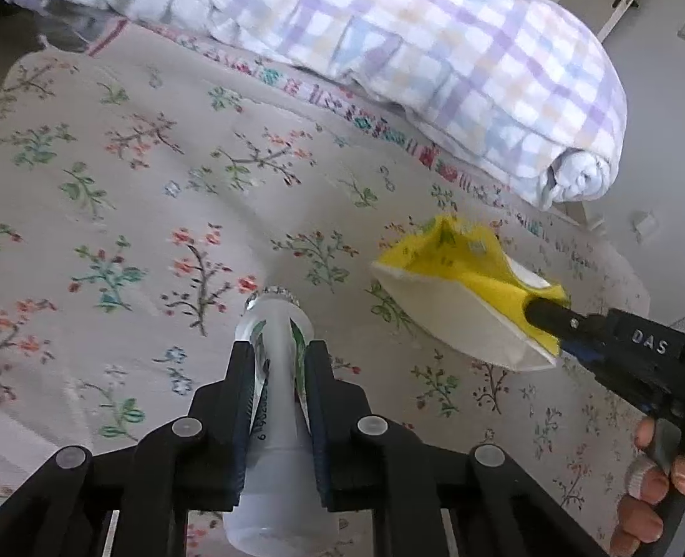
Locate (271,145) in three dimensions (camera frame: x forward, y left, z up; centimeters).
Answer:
(26.5, 5.1, 9.7)

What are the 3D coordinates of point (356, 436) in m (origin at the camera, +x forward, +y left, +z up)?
(0.075, -0.004, -0.033)

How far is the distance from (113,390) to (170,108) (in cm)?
19.9

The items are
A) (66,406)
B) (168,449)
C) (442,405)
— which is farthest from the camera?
(442,405)

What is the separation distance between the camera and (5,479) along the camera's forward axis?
0.329ft

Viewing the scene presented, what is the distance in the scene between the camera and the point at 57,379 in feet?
0.444

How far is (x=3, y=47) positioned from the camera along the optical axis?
528mm

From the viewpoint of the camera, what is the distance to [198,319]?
184 millimetres

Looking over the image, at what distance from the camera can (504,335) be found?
0.728 feet

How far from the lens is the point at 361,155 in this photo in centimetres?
30.5

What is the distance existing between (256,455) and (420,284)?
160 millimetres

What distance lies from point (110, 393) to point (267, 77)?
11.07 inches

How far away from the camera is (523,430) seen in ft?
0.821

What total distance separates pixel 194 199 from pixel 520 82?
0.287 meters

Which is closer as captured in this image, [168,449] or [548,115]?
[168,449]

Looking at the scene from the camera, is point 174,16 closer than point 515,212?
Yes

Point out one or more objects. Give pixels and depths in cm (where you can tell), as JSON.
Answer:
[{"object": "folded purple-checked quilt", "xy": [355, 10], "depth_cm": 26.6}, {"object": "floral-print bedspread", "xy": [93, 222], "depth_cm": 17.8}, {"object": "green-printed label", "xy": [300, 362]}]

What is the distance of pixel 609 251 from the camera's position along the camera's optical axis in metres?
0.469
